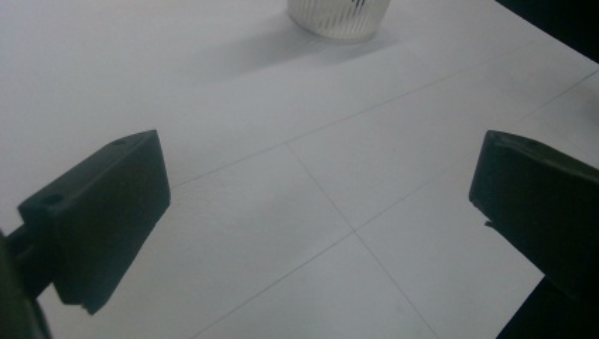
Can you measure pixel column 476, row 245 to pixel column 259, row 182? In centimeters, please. 17.9
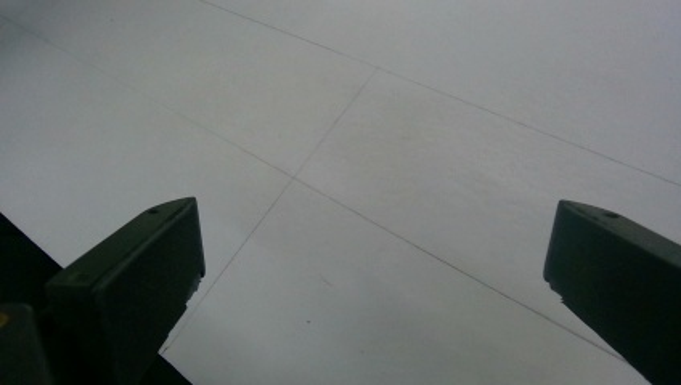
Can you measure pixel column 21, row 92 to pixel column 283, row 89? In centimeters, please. 19.7
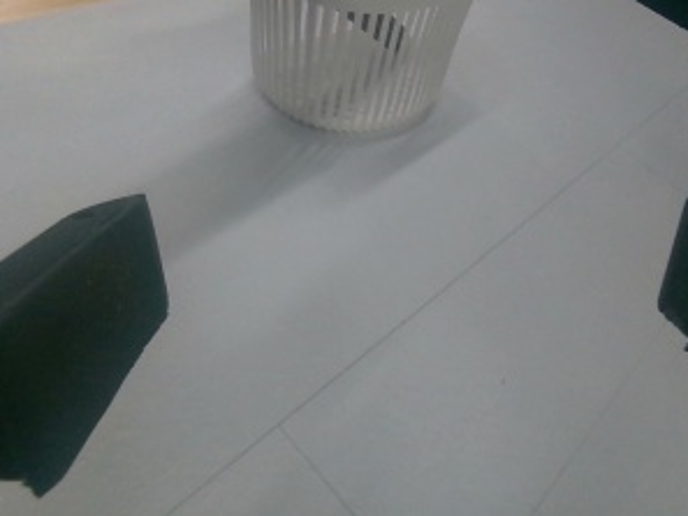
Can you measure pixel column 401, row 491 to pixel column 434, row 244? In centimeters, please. 12.6
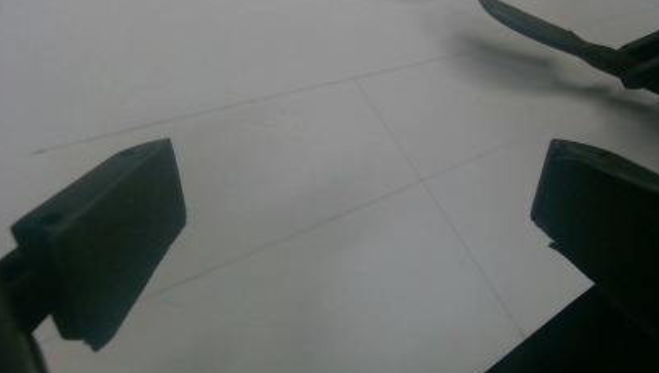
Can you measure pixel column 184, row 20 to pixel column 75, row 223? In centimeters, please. 23.6
